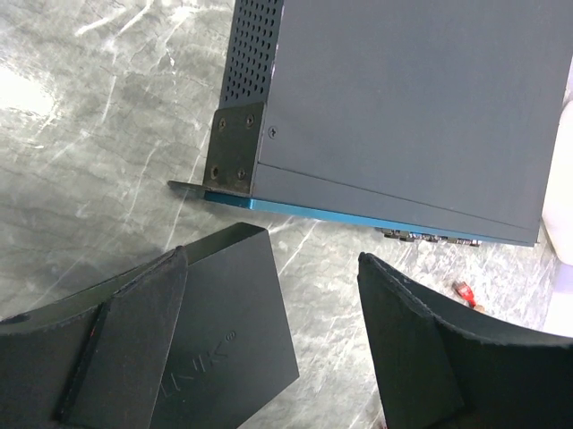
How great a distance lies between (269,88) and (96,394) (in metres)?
0.124

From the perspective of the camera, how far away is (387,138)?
8.14 inches

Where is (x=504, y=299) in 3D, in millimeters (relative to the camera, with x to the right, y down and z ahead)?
(331, 126, 524)

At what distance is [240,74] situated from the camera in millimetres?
169

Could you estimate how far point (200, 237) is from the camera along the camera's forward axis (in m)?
0.185

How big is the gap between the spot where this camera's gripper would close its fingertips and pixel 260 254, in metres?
0.029

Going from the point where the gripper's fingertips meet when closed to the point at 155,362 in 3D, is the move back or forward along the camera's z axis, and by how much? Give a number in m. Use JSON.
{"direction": "back", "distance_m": 0.032}

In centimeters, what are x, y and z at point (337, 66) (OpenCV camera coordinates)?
(2.6, -7.4, 17.3)

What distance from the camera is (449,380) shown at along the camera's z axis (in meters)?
0.066

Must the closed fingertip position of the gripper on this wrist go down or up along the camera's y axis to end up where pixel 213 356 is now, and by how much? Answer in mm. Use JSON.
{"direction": "down", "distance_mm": 49}

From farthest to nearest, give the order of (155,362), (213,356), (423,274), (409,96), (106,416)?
(423,274), (409,96), (213,356), (155,362), (106,416)

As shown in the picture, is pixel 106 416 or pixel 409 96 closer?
pixel 106 416

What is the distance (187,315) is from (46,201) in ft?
0.243

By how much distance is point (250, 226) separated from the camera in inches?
7.33

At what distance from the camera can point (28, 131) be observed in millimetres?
133

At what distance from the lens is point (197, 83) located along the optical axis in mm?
173

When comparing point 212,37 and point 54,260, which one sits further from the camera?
point 212,37

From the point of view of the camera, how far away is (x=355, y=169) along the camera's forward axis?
0.630ft

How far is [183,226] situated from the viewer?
179 mm

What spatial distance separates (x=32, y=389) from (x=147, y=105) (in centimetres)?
12.8

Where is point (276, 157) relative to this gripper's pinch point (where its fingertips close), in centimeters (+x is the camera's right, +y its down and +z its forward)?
(0.2, -4.4, 0.7)

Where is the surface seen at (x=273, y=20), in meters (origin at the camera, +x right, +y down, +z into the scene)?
(-0.005, -0.086, 0.152)

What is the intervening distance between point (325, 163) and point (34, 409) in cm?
14.5

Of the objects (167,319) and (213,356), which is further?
(213,356)

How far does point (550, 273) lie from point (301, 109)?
75.3 centimetres

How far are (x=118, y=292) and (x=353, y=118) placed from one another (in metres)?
0.142

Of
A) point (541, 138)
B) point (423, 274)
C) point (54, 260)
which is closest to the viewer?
point (54, 260)
